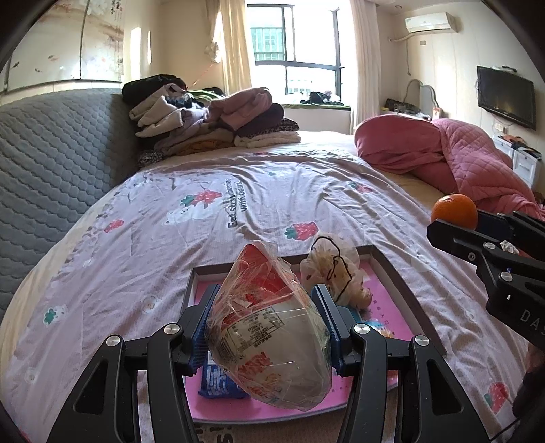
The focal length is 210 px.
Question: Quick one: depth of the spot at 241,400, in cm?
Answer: 16.8 cm.

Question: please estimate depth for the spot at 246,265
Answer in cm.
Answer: 9.0 cm.

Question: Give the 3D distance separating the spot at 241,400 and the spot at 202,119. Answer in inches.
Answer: 53.0 in.

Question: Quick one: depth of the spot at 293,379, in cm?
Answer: 6.4 cm.

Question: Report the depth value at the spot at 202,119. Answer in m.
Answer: 1.113 m.

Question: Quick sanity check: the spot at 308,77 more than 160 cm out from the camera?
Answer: Yes.

